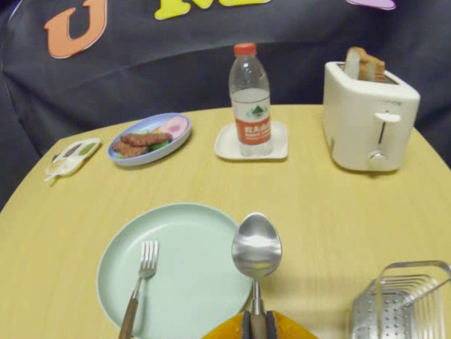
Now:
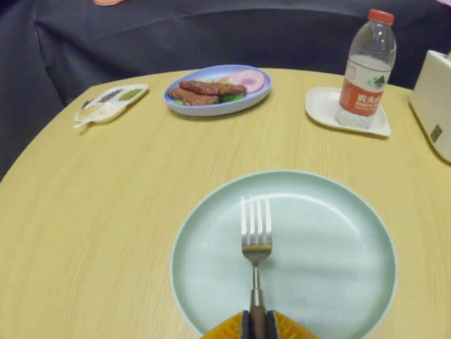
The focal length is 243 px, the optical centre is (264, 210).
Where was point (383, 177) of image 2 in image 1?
[271, 197]
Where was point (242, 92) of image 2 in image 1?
[167, 140]
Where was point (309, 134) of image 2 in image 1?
[215, 169]
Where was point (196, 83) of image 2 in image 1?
[132, 136]
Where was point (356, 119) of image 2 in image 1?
[257, 148]
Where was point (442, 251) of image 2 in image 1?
[328, 255]
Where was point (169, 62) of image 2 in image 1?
[120, 112]
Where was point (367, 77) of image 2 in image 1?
[245, 111]
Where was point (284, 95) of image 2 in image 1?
[203, 136]
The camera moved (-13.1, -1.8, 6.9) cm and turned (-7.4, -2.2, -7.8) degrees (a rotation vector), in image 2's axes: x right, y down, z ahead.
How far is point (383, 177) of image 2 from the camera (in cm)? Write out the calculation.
In image 1: (271, 197)
Lens distortion: too large to triangulate
Depth ≈ 30.1 cm
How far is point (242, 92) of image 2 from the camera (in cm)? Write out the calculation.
In image 1: (167, 140)
Lens distortion: too large to triangulate
Depth ≈ 40.9 cm
